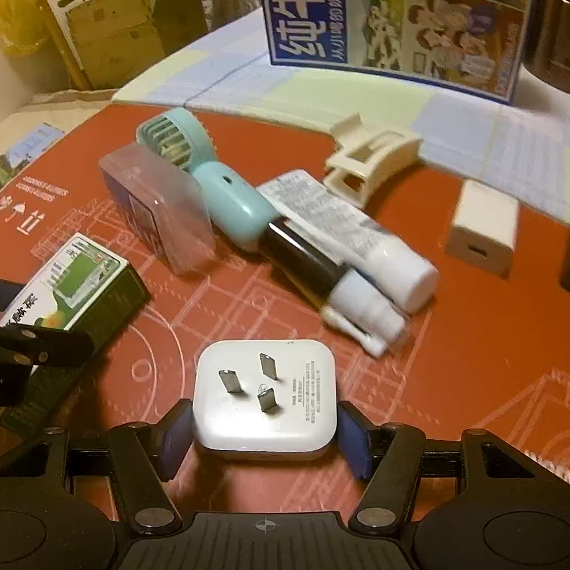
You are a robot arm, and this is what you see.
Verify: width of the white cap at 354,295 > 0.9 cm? yes
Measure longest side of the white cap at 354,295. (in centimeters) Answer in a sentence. The longest side of the white cap at 354,295 is approximately 4 cm.
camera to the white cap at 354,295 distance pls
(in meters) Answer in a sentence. From the lens, the white cap at 354,295 is about 0.18 m away.
